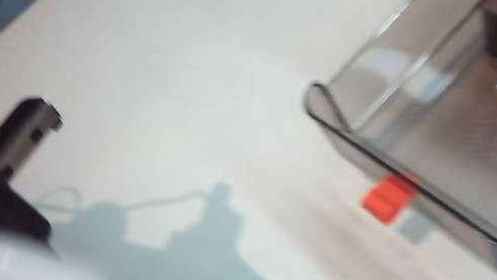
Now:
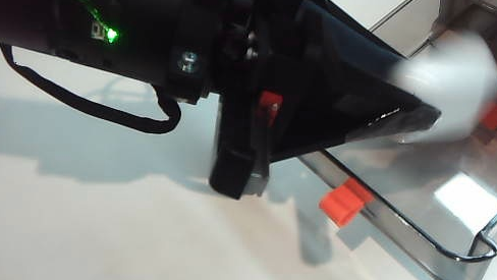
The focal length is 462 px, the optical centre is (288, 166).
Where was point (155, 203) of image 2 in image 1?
[216, 216]
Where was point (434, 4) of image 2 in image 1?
out of view
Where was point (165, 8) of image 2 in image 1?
moved
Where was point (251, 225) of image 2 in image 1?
[309, 229]
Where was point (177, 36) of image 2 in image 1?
moved
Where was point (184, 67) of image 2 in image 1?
moved
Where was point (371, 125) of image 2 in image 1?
moved
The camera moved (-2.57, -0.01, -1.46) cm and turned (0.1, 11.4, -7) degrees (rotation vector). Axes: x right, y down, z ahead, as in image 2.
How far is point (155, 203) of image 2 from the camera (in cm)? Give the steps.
In image 1: (216, 216)
Lens distortion: small
Corrected for the turn = (216, 216) rotated by (-0.1, -11.4, 7) degrees = (112, 204)
Shift in x = 112 - 155 = -43 px
Pixels from centre = 112 - 288 = -176 px
Depth = (focal length · move right - pixels from centre · move ahead) / shift = (462 · (-2.57) - (-176) · (-1.46)) / (-43) = (-1187.34 - 256.96) / (-43) = -1444.3 / (-43) = 33.6 cm
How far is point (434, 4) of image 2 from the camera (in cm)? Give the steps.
In image 1: out of view, so can't triangulate
Estimated depth ≈ 27.7 cm
